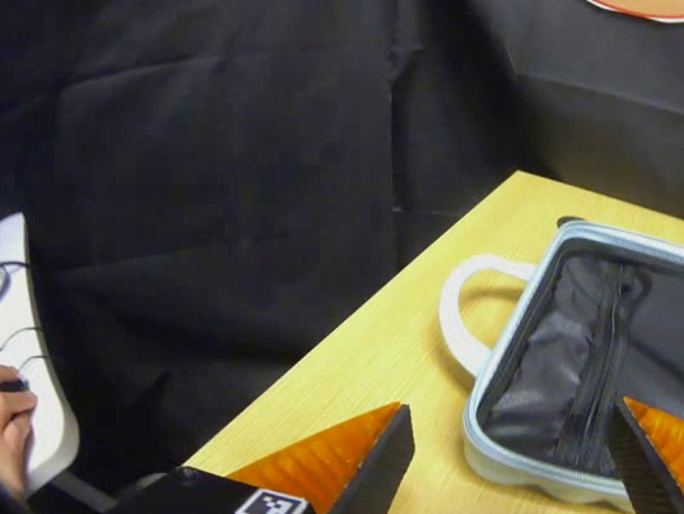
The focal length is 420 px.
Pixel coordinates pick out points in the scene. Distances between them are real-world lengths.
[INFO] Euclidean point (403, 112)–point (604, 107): 0.351 m.
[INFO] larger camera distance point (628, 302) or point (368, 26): Point (368, 26).
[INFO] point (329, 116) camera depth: 0.676 m.
